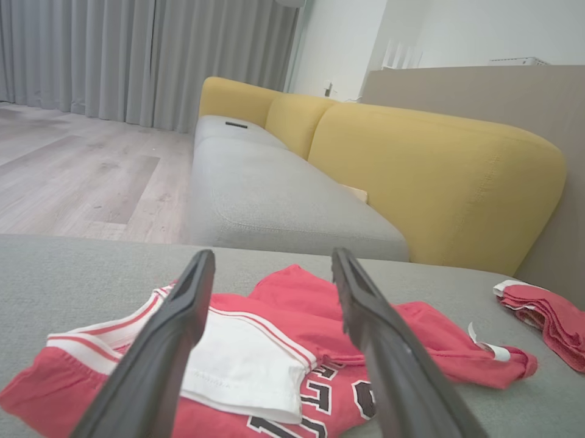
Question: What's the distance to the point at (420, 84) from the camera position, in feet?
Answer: 4.7

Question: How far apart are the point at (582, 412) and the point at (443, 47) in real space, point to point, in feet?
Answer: 6.1

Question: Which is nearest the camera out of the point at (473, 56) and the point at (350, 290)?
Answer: point at (350, 290)

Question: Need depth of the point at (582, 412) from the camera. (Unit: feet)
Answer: 1.0

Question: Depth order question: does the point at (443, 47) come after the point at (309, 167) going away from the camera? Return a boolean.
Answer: True

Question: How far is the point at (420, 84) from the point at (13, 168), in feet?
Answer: 6.8

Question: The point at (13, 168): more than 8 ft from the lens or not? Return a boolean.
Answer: False

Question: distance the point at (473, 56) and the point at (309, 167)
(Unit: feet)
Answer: 3.2

